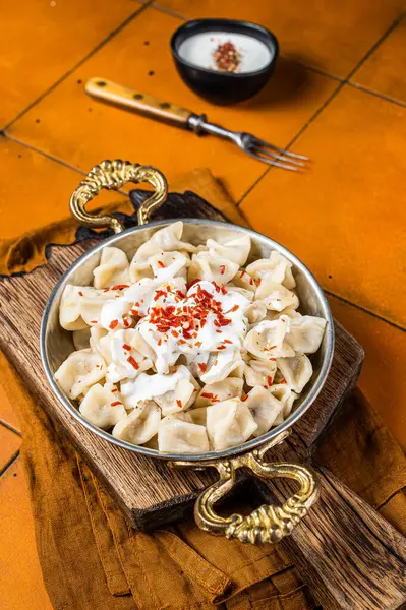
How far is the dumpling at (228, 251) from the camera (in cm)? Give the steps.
Endpoints: (206, 246), (251, 246)
Real size ~ 2.9 cm
Size in pixels = 251 - 206 = 45 px
Focal length ~ 1080 px
Distance from the camera = focal length * real size / size in pixels = 1080 * 2.9 / 45 = 69.6 cm
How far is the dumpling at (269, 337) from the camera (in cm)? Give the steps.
Endpoints: (244, 339), (287, 332)
Real size ~ 2.6 cm
Size in pixels = sqrt((287 - 244)**2 + (339 - 332)**2) = 44 px
Distance from the camera = focal length * real size / size in pixels = 1080 * 2.6 / 44 = 63.8 cm
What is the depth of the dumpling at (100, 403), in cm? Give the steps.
Endpoints: (88, 389), (119, 421)
Real size ~ 2.6 cm
Size in pixels = sqrt((119 - 88)**2 + (421 - 389)**2) = 45 px
Distance from the camera = focal length * real size / size in pixels = 1080 * 2.6 / 45 = 62.4 cm
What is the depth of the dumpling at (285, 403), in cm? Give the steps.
Endpoints: (276, 384), (281, 423)
Real size ~ 2.3 cm
Size in pixels = sqrt((281 - 276)**2 + (423 - 384)**2) = 39 px
Distance from the camera = focal length * real size / size in pixels = 1080 * 2.3 / 39 = 63.7 cm
